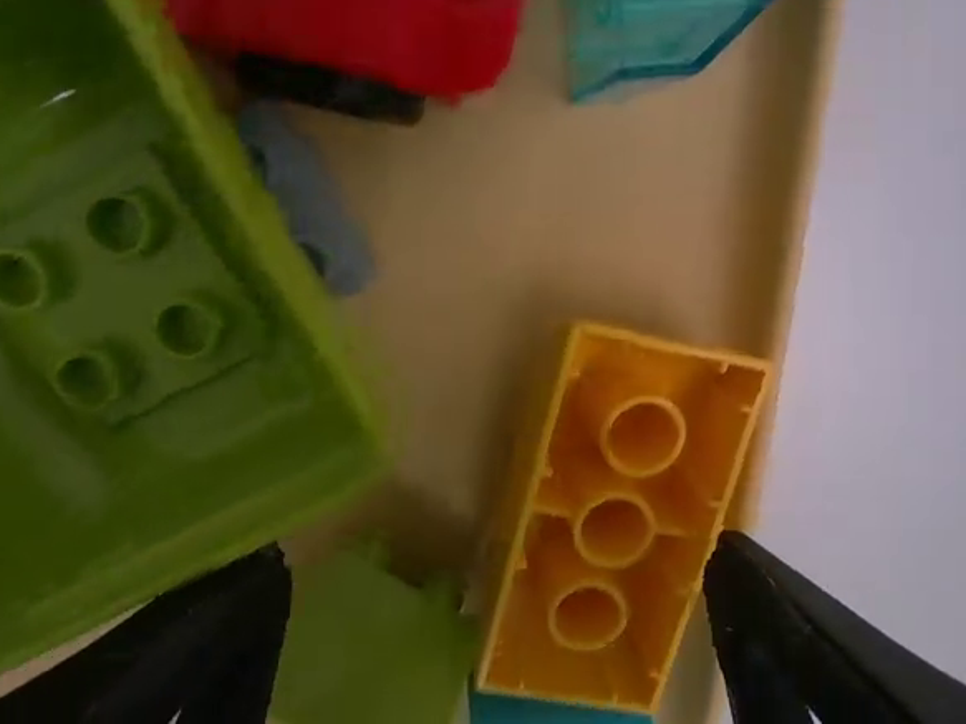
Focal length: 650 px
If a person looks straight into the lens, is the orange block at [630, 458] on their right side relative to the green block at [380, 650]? no
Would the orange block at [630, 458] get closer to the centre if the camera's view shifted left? no
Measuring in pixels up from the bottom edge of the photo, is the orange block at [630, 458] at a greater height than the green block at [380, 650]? yes
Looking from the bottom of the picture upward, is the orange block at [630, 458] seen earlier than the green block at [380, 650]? no
